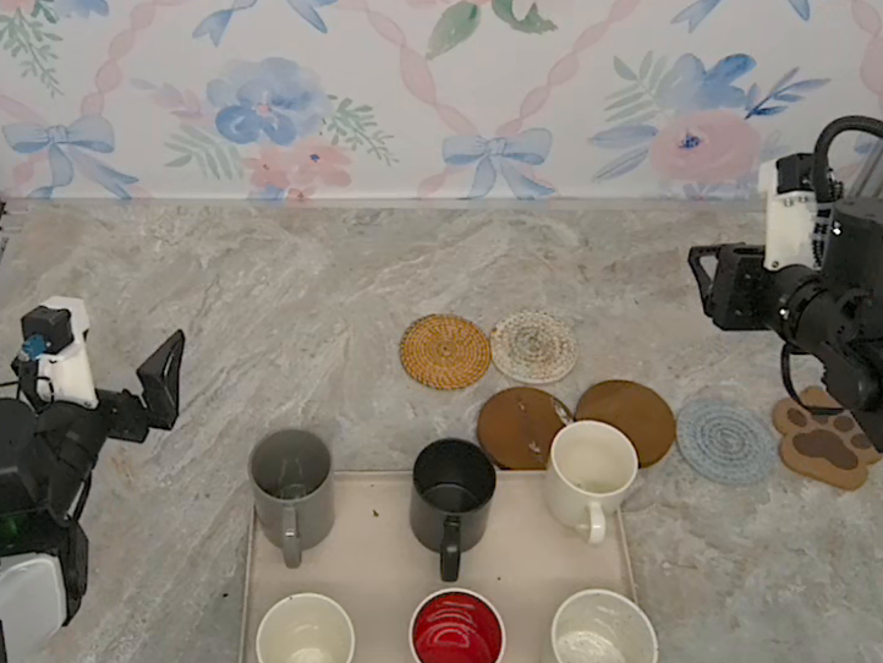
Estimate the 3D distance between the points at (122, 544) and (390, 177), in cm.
58.4
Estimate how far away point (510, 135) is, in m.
1.18
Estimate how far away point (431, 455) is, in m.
0.89
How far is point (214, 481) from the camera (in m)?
0.97
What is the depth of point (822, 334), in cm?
66.7
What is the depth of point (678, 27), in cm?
106.4
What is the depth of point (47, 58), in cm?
108.8
